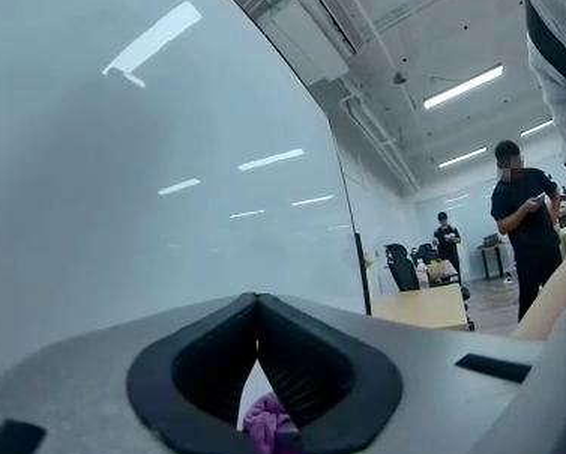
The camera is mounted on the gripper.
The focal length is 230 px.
Prompt: What's the distance to pixel <218, 77> from the camera position? No need to be exact.
Response: about 0.3 m

Prompt: Which sits further from the lens, pixel <449, 161> or pixel <442, 116>?
Response: pixel <449, 161>

Prompt: Of pixel <413, 36> and pixel <439, 191>, which lies nearer to the camera?
Response: pixel <413, 36>

Prompt: Please tell me the depth of pixel <412, 167> as seen from the camera. No need to be exact.
Response: about 5.2 m

Prompt: Tell me how far it is between pixel <442, 116> and pixel <107, 48>. No need to be exact.
Response: about 5.5 m

Prompt: Determine whether pixel <107, 48> is positioned at a distance of less than 0.081 m from the camera. True or false?
Response: false

